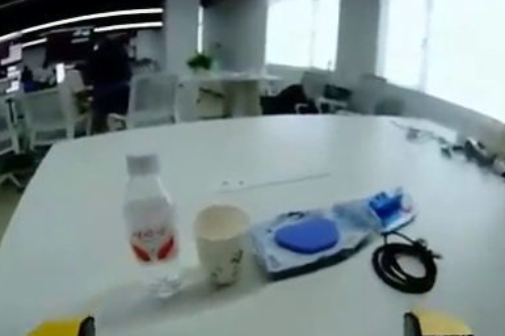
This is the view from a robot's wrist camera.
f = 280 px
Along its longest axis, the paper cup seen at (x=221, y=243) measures 0.102 metres.
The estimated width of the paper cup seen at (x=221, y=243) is 0.051 metres.
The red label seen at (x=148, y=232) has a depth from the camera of 0.260 metres.
